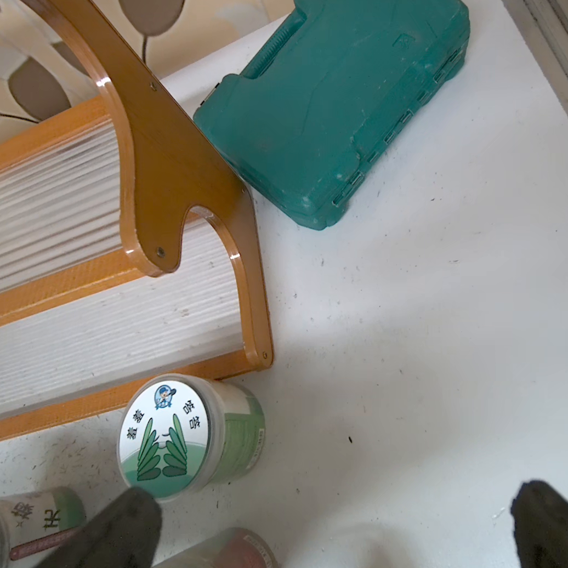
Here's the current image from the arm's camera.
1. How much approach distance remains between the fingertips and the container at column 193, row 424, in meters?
Around 0.137 m to go.
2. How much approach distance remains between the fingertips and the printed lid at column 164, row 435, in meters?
Around 0.136 m to go.
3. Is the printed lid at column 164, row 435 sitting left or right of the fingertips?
Going by the photo, left.
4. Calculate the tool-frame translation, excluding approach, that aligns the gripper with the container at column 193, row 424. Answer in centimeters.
It's 9.9 cm left and 10.6 cm down in the gripper's frame.
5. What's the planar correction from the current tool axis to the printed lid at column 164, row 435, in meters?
You'd move 0.122 m left and 0.116 m down.
